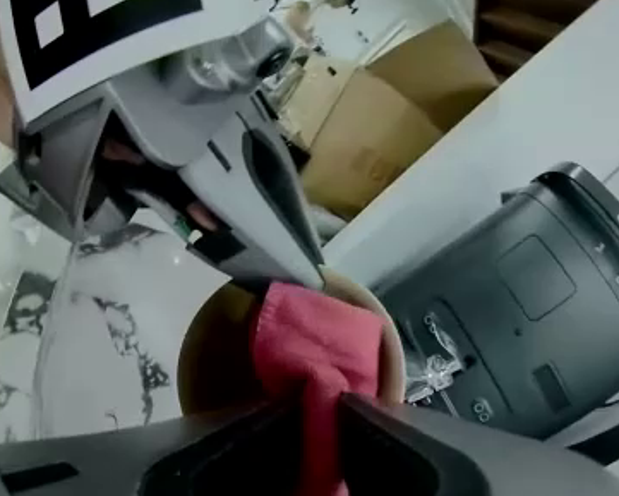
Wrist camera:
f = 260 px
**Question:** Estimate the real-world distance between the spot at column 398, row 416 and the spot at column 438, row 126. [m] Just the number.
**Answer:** 0.981

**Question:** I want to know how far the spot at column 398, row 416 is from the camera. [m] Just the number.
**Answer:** 0.075

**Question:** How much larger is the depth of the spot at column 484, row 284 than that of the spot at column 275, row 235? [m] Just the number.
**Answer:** 0.402

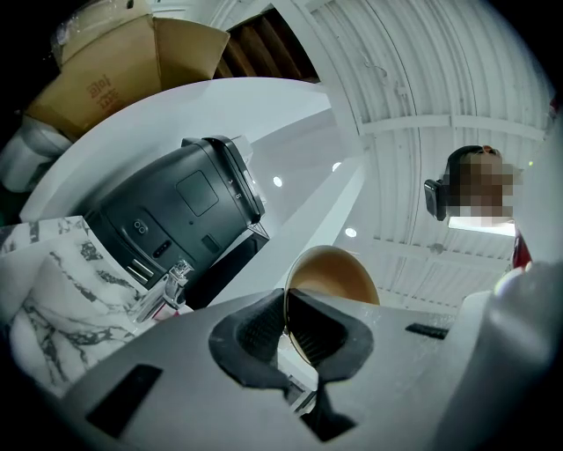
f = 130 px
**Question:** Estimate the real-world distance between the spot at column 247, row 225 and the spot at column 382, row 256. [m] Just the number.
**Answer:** 2.842

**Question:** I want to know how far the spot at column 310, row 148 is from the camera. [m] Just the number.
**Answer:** 2.711

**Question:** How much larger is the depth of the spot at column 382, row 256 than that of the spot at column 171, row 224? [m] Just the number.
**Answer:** 1.920

